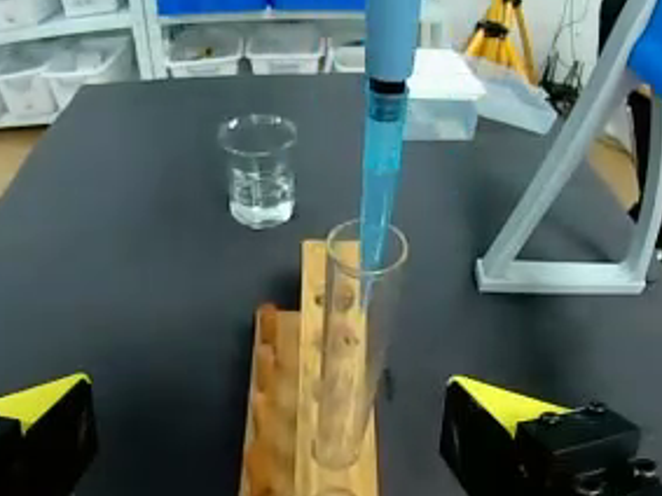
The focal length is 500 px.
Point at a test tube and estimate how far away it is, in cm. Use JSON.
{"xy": [363, 293], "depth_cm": 12.5}
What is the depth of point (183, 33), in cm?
212.4
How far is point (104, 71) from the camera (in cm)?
190.6
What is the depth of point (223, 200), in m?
0.48
